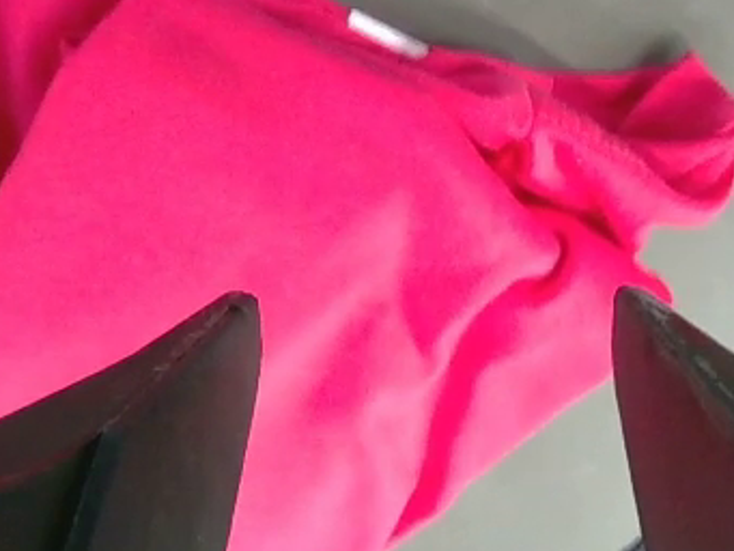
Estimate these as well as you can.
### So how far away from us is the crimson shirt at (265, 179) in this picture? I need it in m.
0.186m

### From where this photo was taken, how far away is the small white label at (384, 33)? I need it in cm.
20.8cm

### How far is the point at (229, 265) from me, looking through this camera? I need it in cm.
19.6cm

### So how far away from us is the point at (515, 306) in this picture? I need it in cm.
21.3cm

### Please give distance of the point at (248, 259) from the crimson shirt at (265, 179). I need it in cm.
2.0cm

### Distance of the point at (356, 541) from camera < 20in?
yes

